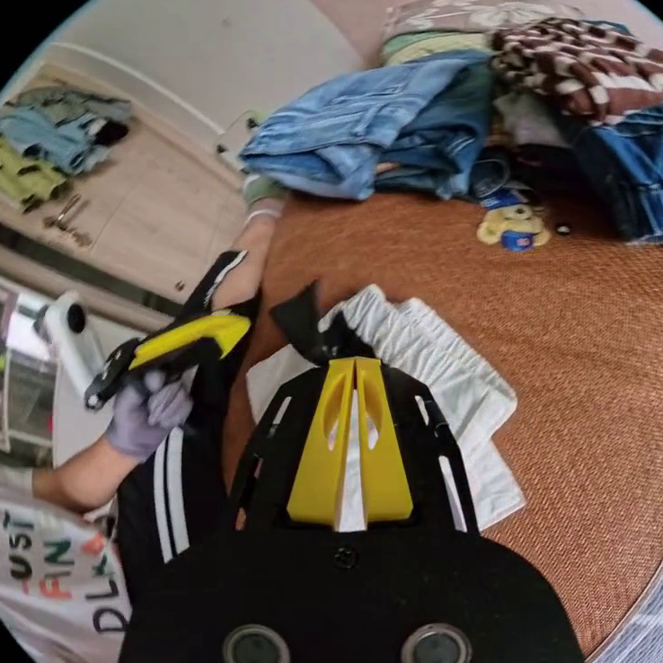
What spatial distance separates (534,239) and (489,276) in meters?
0.06

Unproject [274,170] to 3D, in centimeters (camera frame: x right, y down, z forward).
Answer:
(-8.8, -23.7, 33.1)

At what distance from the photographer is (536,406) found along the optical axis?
14.0cm

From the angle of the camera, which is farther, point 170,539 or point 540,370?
point 170,539

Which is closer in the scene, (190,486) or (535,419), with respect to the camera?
(535,419)

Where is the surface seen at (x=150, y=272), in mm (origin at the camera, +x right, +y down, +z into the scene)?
(-744, -257, 892)

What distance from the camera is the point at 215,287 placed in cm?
39.7

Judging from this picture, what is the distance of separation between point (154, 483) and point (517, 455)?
40.4cm

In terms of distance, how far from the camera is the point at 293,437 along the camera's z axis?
7.6 centimetres

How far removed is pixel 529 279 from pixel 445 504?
7.99 inches

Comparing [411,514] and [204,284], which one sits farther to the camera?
[204,284]

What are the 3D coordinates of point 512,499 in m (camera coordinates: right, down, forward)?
(0.124, 0.115, 0.120)

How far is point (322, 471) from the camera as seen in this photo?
6.5 centimetres

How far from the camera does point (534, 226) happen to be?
0.588 ft

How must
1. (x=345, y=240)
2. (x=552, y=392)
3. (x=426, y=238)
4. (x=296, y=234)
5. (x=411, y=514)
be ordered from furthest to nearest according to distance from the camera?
(x=296, y=234), (x=345, y=240), (x=426, y=238), (x=552, y=392), (x=411, y=514)

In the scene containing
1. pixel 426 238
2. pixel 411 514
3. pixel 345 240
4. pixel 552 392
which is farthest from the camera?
pixel 345 240

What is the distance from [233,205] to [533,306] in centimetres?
156.4

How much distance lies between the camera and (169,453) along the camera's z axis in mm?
276

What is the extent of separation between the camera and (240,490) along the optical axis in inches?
2.45

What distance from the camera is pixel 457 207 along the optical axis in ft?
0.78

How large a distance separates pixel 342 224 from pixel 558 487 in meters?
0.37

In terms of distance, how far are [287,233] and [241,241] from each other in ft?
0.41

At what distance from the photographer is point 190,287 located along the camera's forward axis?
102.3 cm
